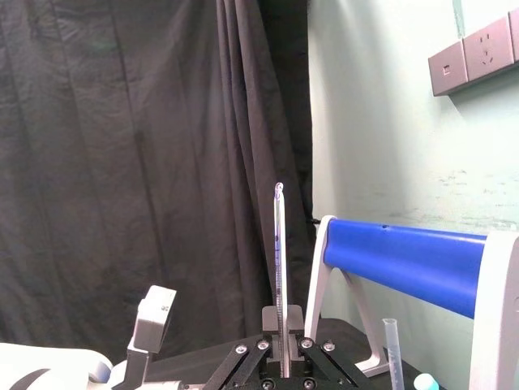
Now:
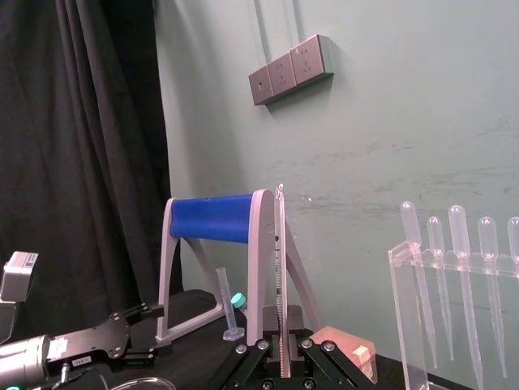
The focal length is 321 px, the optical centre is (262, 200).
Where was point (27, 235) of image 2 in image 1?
[178, 230]
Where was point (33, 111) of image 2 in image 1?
[191, 113]
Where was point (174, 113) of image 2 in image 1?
[322, 111]
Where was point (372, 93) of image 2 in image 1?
out of view
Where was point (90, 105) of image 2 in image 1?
[240, 104]
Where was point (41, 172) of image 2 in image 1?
[193, 171]
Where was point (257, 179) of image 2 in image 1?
[427, 191]
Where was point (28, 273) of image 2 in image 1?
[162, 322]
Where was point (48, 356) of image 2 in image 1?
out of view
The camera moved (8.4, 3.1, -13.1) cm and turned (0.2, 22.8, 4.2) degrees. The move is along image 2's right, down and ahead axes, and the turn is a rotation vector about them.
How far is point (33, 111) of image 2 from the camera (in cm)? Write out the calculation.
Match in image 1: (191, 113)
Lens distortion: small
Without the rotation = (191, 113) rotated by (-0.2, -22.8, -4.2) degrees = (27, 109)
Shift in x = 27 - 33 = -6 px, too small to triangulate
Estimated depth: about 107.5 cm
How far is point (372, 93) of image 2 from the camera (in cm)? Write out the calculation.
Match in image 1: out of view, so can't triangulate
Estimated depth: about 67.6 cm
